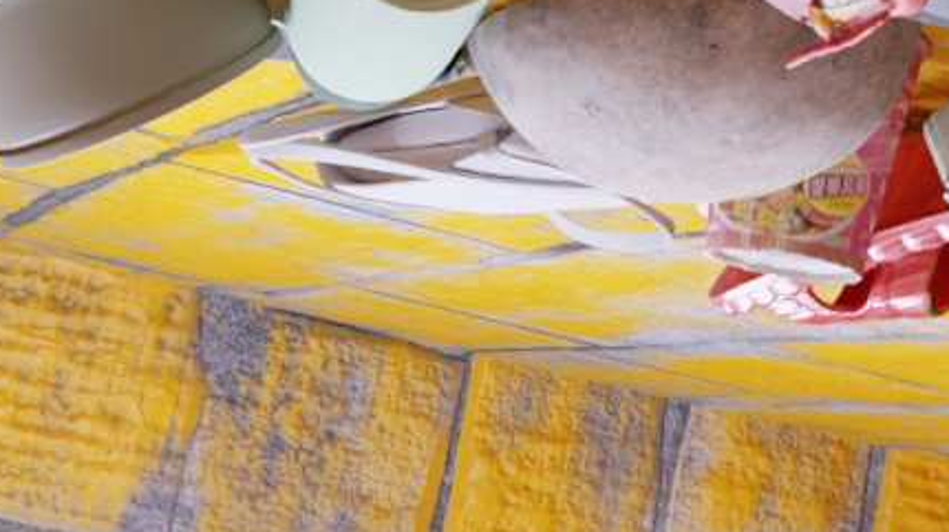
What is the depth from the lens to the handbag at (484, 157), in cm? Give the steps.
Opposite edges: (240, 135), (674, 226)
Actual size across the view ≈ 22.1 cm
Size in pixels = √((674 − 240)² + (226 − 135)²) = 443 px
Focal length ≈ 2030 px
Distance from the camera = focal length × actual size ÷ size in pixels = 2030 × 22.1 ÷ 443 = 101.3 cm
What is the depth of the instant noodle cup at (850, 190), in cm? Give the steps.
Opposite edges: (704, 230), (923, 58)
Actual size across the view ≈ 12.3 cm
Size in pixels = √((923 − 704)² + (230 − 58)²) = 278 px
Distance from the camera = focal length × actual size ÷ size in pixels = 2030 × 12.3 ÷ 278 = 89.8 cm
